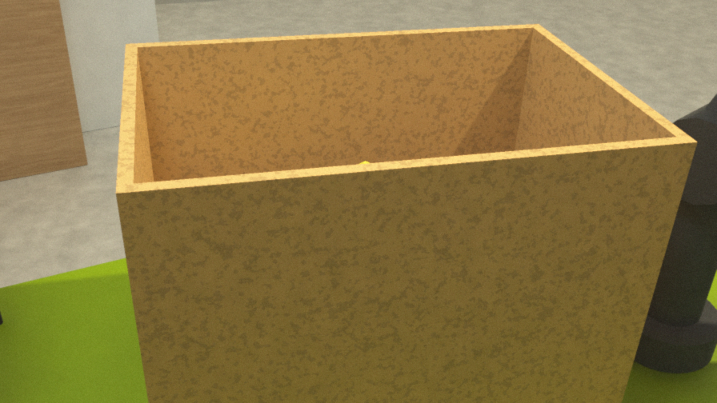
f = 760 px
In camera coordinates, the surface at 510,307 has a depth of forty-four centimetres.
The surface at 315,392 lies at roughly forty-four centimetres from the camera.
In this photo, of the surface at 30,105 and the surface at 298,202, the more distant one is the surface at 30,105.
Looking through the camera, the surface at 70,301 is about sixty-two centimetres away.
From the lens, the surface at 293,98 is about fifty-five centimetres away.
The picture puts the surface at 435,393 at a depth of forty-six centimetres.
